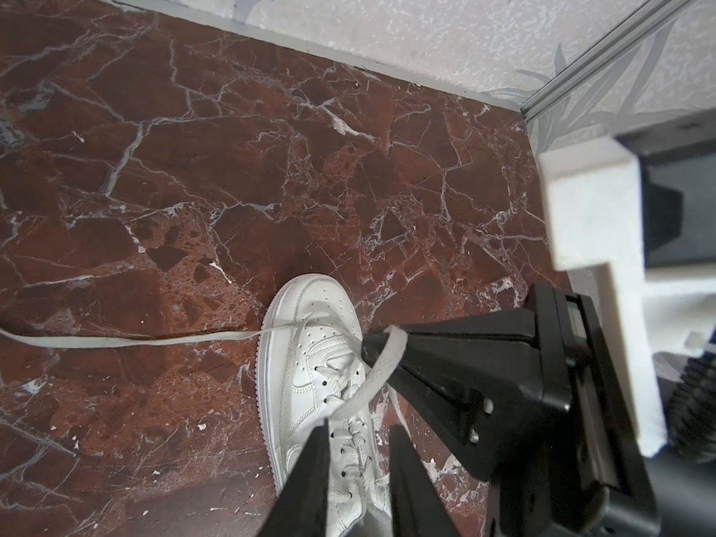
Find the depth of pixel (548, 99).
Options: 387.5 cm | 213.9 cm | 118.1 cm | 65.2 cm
65.2 cm
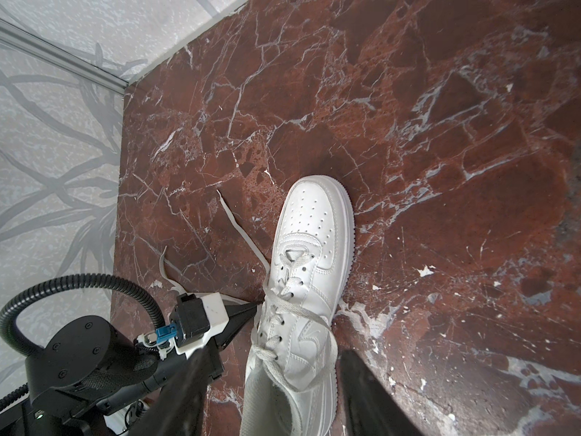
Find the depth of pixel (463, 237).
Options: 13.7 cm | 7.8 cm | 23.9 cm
23.9 cm
